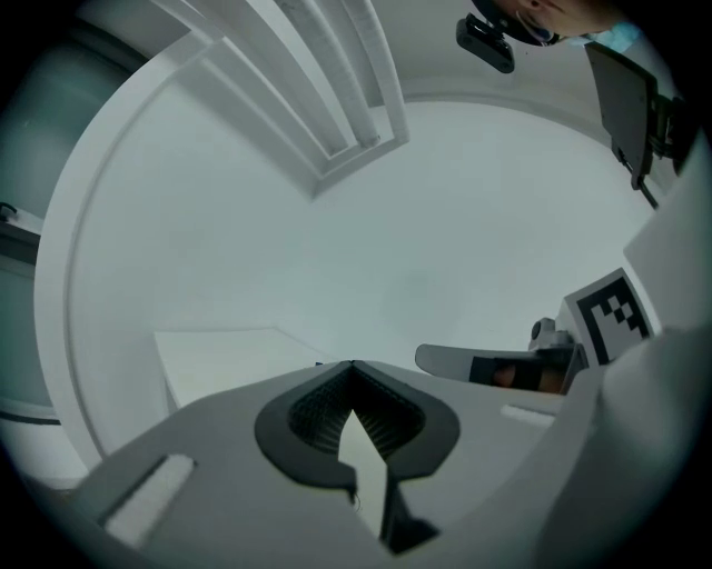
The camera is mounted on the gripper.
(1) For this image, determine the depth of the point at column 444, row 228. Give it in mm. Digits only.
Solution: 679
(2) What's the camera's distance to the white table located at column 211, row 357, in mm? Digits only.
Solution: 418
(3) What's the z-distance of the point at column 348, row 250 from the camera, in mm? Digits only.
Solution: 831
